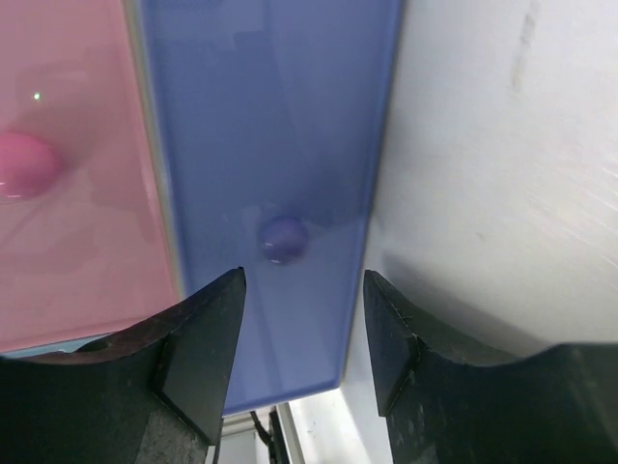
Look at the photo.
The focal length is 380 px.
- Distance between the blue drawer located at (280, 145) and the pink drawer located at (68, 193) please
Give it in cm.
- 6.8 centimeters
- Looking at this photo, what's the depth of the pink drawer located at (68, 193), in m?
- 0.117 meters
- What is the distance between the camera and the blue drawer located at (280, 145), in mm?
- 126 millimeters
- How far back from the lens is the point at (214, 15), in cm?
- 10.0 centimeters
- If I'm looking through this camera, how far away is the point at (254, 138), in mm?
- 123 millimeters
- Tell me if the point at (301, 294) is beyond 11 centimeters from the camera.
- yep
